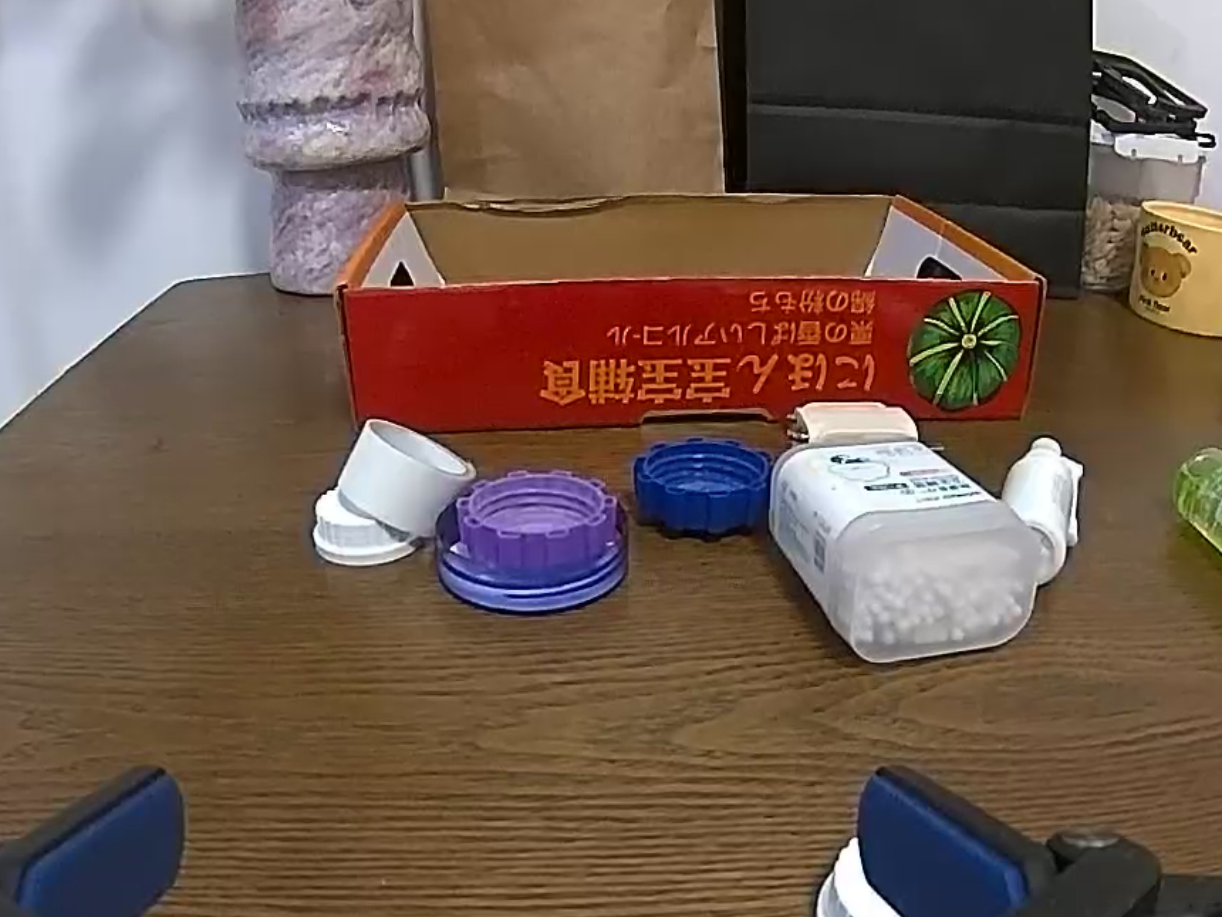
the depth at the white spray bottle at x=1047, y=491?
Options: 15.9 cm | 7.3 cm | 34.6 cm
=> 34.6 cm
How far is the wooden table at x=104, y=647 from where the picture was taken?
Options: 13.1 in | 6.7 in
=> 13.1 in
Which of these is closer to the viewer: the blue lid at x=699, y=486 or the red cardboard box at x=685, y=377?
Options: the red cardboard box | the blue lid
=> the blue lid
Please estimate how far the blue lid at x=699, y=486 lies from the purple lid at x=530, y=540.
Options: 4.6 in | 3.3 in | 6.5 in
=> 3.3 in
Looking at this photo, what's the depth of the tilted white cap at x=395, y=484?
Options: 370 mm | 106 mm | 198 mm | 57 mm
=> 370 mm
